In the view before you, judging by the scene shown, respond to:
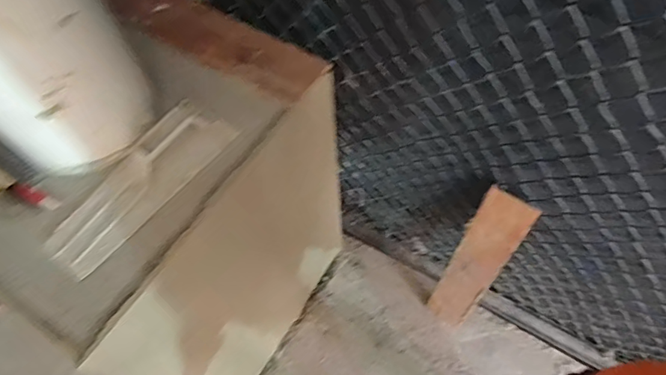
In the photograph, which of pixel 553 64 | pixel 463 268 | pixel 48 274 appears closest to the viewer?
pixel 48 274

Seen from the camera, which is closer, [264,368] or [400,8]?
[400,8]

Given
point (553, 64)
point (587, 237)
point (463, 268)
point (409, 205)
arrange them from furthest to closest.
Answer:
point (409, 205)
point (463, 268)
point (587, 237)
point (553, 64)

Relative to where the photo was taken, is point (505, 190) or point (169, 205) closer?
point (169, 205)

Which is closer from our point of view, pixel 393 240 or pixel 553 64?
pixel 553 64

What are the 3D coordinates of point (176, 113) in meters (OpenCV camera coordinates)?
(-0.232, -0.110, 0.709)

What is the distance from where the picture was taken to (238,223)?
35.80 inches

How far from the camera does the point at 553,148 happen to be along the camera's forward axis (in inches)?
33.01

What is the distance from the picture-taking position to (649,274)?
38.80 inches

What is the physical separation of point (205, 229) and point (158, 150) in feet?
0.760

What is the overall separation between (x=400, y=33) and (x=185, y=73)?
14.36 inches

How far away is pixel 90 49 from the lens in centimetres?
58.4

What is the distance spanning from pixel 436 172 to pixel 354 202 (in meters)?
0.402

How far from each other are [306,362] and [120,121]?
0.952 metres

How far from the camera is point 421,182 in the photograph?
1208mm

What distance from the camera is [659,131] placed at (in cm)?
68.8

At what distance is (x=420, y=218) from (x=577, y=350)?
0.573m

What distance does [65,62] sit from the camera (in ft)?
1.839

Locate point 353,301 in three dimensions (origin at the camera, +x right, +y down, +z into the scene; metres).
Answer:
(0.061, 0.337, 1.415)

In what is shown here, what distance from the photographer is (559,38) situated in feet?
2.186

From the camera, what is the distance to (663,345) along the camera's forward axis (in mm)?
1165

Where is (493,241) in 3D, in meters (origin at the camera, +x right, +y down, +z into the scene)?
(0.367, 0.123, 1.097)

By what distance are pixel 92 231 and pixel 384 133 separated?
659mm
